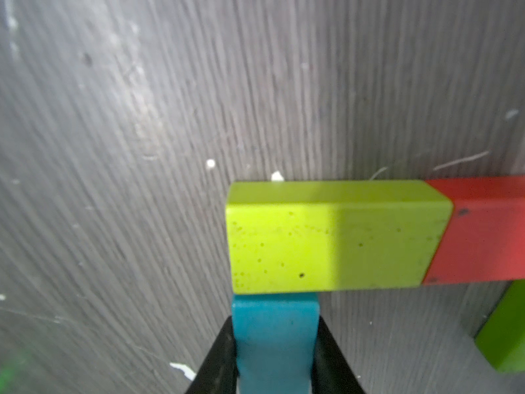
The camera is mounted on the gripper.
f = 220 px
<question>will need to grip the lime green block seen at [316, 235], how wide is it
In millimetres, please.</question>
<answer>Approximately 30 mm.</answer>
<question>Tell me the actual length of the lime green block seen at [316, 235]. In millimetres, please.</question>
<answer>Approximately 58 mm.</answer>
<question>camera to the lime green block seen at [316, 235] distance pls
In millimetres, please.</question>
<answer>Approximately 58 mm.</answer>
